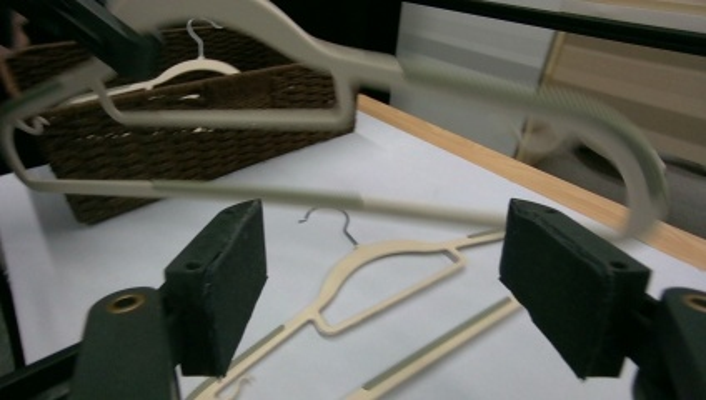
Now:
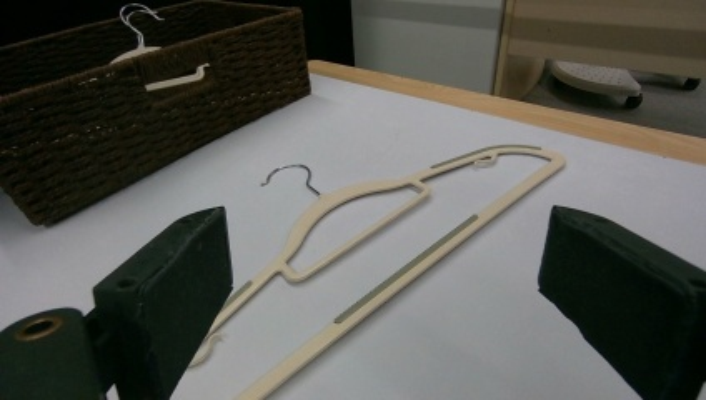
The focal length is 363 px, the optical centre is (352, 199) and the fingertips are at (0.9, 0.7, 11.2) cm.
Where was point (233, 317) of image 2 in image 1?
[263, 359]
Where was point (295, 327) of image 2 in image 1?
[323, 384]
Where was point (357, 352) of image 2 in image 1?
out of view
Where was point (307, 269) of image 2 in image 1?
[339, 323]
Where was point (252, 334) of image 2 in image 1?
[280, 382]
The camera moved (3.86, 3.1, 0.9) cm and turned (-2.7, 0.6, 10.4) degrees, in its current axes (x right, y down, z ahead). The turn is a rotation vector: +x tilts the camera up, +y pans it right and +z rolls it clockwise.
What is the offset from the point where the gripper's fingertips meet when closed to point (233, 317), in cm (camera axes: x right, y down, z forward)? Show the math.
In image 1: (263, 359)
Lens distortion: small
Corrected for the turn = (263, 359) rotated by (2.7, -0.6, -10.4) degrees = (289, 353)
Shift in x = 289 − 233 = 56 px
Pixels from centre = 289 − 352 = -63 px
Depth = (focal length × move right − pixels from centre × move ahead) ÷ shift = (363 × 3.86 − (-63) × 0.9) ÷ 56 = (1401.18 − (-56.7)) ÷ 56 = 1457.88 ÷ 56 = 26.0 cm
Right of the camera = (x − centre x) × depth ÷ focal length = (233 − 352) × 26.0 ÷ 363 = -8.5 cm
Down from the camera = (y − centre y) × depth ÷ focal length = (317 − 199) × 26.0 ÷ 363 = 8.5 cm
From the fingertips = (right, down, depth) − fingertips = (-8.5, 8.5, 26.0) − (0.9, 0.7, 11.2) = (-9.4, 7.8, 14.8) cm
Between the fingers? no
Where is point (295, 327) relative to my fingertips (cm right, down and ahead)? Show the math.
In image 1: (323, 384)
Lens distortion: small
Corrected for the turn = (323, 384) rotated by (2.7, -0.6, -10.4) degrees = (351, 366)
Shift in x = 351 − 295 = 56 px
Pixels from centre = 351 − 352 = -1 px
Depth = (focal length × move right − pixels from centre × move ahead) ÷ shift = (363 × 3.86 − (-1) × 0.9) ÷ 56 = (1401.18 − (-0.9)) ÷ 56 = 1402.08 ÷ 56 = 25.0 cm
Right of the camera = (x − centre x) × depth ÷ focal length = (295 − 352) × 25.0 ÷ 363 = -3.9 cm
Down from the camera = (y − centre y) × depth ÷ focal length = (327 − 199) × 25.0 ÷ 363 = 8.8 cm
From the fingertips = (right, down, depth) − fingertips = (-3.9, 8.8, 25.0) − (0.9, 0.7, 11.2) = (-4.8, 8.1, 13.8) cm
Between the fingers? no
